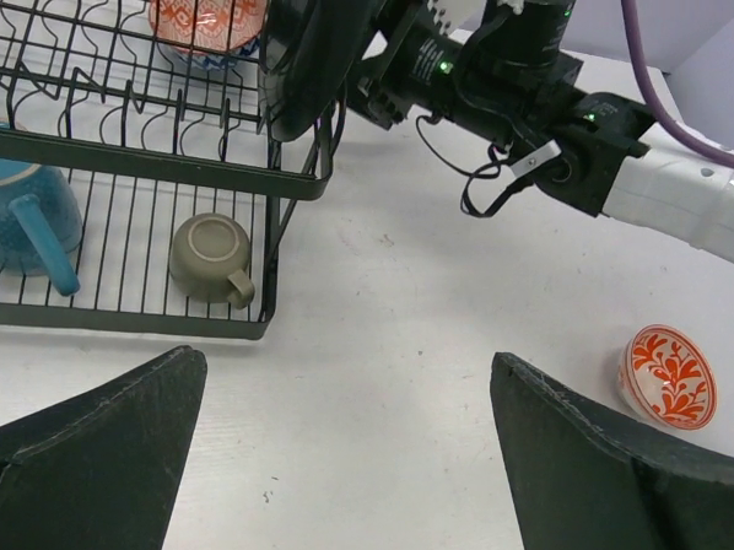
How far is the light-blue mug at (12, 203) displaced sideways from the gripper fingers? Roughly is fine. 23 cm left or so.
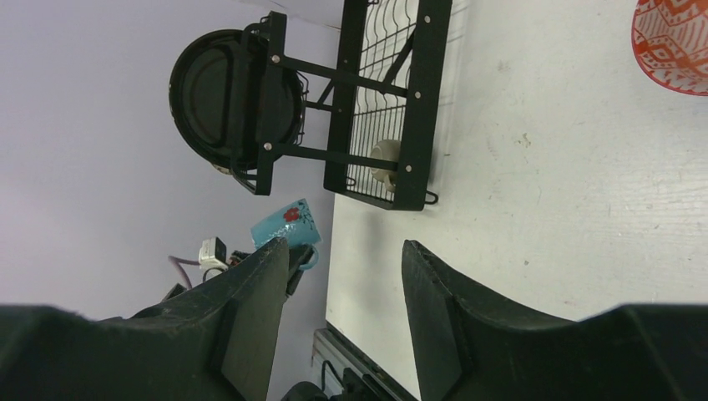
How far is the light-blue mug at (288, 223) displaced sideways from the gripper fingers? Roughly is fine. 10 cm left or so.
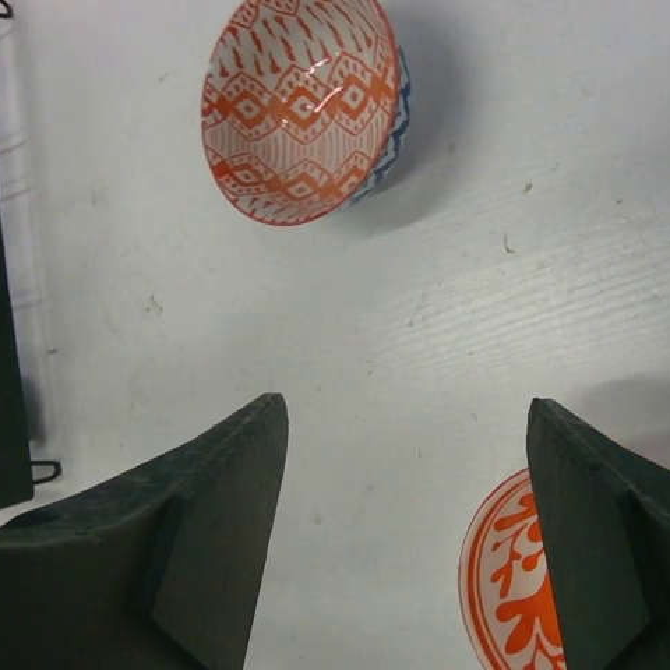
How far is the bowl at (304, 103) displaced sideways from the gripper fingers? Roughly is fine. 6 cm left or so.
